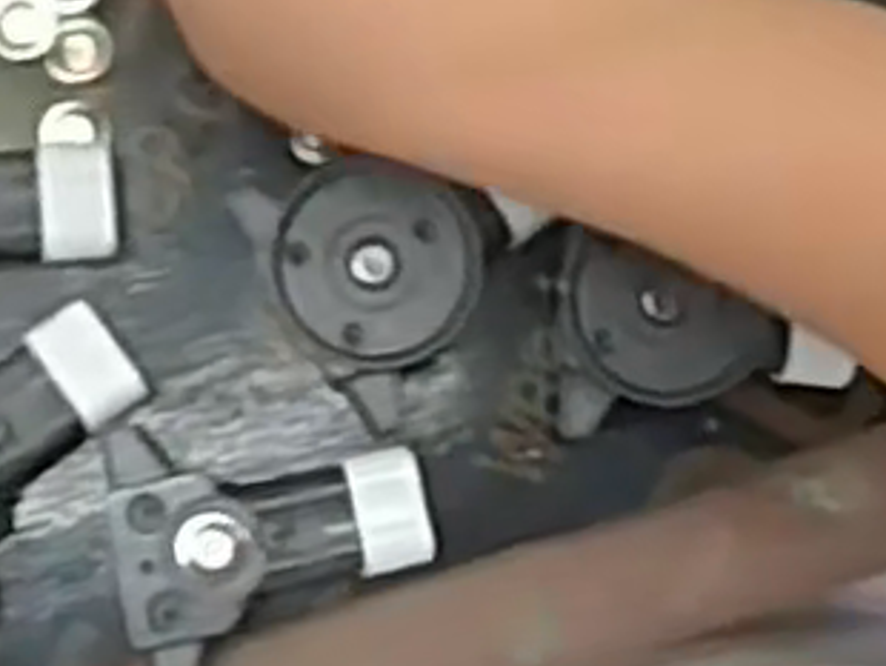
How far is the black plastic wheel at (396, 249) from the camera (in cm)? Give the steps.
Edges: (271, 253), (492, 253)
True span ≈ 4.6 cm
Span in the image = 492 - 271 = 221 px
Focal length ≈ 1940 px
Depth = focal length · true span / span in the image = 1940 · 4.6 / 221 = 40.4 cm
